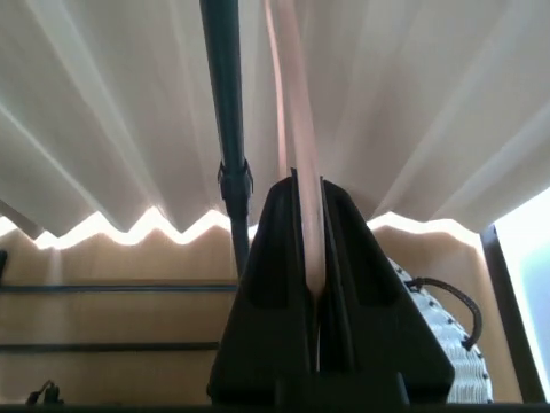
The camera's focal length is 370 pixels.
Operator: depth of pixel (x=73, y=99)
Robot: 629 millimetres from the camera.
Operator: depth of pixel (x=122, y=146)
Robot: 797 millimetres from the camera.
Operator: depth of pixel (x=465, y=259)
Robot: 1159 millimetres from the camera.
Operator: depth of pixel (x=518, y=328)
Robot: 1023 millimetres from the camera.
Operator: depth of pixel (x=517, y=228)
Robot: 1043 millimetres from the camera.
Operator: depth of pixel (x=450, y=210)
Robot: 1148 millimetres from the camera.
